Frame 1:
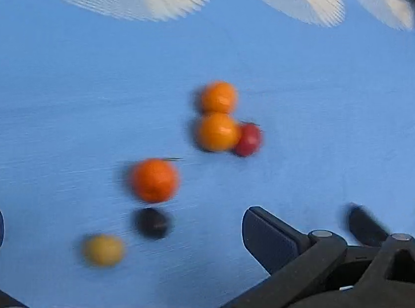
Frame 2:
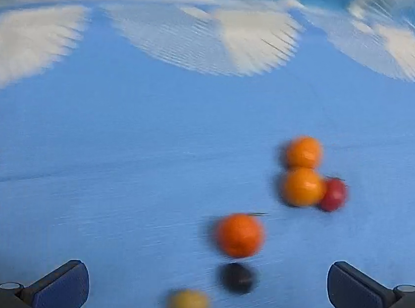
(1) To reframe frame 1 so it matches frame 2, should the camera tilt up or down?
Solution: up
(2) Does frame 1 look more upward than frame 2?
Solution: no
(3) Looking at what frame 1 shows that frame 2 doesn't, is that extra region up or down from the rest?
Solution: down
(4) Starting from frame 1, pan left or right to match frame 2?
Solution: left
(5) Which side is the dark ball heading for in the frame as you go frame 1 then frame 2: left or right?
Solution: right
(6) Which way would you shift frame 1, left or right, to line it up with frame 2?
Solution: right
